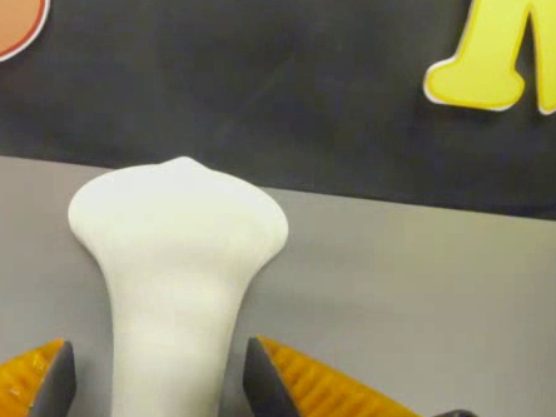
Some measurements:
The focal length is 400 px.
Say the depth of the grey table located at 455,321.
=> 177 millimeters
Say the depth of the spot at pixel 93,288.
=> 161 millimeters
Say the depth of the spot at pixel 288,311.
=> 172 millimeters
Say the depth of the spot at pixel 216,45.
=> 340 millimeters
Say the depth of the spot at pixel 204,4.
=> 306 millimeters
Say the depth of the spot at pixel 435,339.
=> 168 millimeters
